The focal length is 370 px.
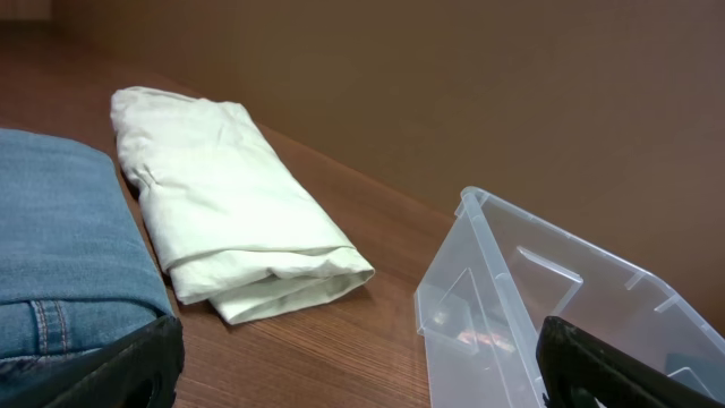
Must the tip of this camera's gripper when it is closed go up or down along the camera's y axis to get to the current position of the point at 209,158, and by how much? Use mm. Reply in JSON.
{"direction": "up", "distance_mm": 81}

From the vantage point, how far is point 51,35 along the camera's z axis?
52.8 cm

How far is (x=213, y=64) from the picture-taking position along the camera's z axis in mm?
566

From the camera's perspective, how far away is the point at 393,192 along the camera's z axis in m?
0.62

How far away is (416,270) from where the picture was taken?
462 millimetres

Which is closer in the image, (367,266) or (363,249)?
(367,266)

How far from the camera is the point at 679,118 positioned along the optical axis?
1.726 feet

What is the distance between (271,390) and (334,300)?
0.369 feet

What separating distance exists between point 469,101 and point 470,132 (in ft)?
0.16

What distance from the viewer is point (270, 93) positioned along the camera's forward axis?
57.7cm

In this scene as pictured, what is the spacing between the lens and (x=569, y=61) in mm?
509

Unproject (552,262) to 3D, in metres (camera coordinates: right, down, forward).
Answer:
(0.211, 0.064, 0.408)

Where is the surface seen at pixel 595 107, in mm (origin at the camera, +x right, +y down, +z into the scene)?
(339, -143, 532)

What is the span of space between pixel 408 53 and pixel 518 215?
11.25 inches

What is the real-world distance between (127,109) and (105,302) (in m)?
0.27

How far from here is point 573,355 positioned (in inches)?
3.12

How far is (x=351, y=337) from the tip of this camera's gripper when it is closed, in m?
0.25

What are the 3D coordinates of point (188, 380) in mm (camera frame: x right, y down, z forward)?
(-112, 113, 235)

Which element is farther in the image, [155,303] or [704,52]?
[704,52]

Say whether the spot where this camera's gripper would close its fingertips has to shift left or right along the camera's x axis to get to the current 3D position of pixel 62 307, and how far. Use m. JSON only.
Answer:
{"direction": "left", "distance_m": 0.149}

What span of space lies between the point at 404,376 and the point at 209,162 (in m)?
0.27

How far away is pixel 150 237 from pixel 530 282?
388 millimetres

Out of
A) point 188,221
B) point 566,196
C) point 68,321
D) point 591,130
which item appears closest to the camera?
point 68,321

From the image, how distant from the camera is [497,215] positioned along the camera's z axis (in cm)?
38.6

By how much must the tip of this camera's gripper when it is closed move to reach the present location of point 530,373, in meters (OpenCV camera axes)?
(0.089, 0.055, 0.096)

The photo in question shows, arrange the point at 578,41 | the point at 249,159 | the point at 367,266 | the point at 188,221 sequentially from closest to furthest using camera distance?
the point at 188,221
the point at 367,266
the point at 249,159
the point at 578,41

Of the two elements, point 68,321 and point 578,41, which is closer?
point 68,321
